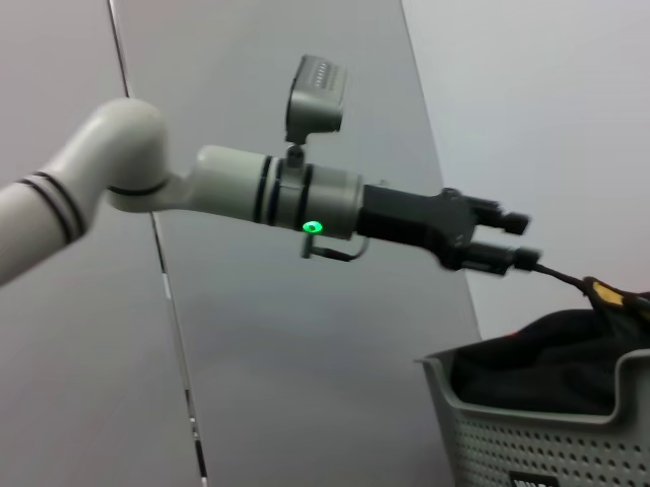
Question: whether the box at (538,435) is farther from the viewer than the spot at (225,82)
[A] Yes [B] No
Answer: [B] No

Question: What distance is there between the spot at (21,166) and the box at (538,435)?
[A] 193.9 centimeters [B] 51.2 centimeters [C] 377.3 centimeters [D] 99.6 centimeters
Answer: [B] 51.2 centimeters

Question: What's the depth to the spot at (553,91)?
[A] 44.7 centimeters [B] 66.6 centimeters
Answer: [B] 66.6 centimeters

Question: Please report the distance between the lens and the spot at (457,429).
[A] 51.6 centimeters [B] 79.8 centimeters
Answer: [A] 51.6 centimeters

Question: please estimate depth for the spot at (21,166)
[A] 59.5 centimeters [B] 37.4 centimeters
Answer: [A] 59.5 centimeters

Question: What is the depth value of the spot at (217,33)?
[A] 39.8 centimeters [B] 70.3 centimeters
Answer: [B] 70.3 centimeters

